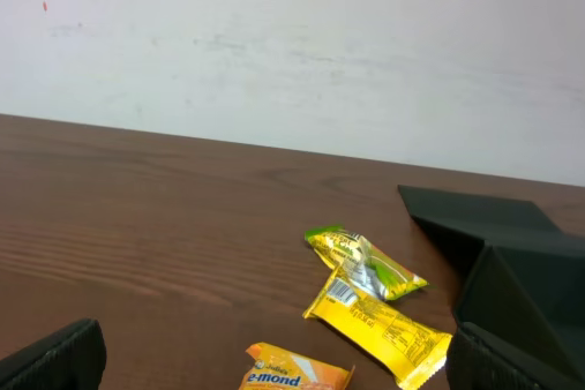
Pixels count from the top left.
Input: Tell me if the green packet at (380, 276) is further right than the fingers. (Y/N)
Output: Y
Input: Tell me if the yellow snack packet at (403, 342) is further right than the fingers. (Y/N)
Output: Y
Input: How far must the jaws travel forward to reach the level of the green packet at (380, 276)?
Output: 20.0 cm
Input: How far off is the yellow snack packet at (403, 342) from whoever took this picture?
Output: 27.2 cm
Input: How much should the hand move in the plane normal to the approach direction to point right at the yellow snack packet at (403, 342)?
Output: 9.5 cm to the right, 13.5 cm down
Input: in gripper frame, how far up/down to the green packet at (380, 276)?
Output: 12.7 cm down
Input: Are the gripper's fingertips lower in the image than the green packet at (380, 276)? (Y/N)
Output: Y
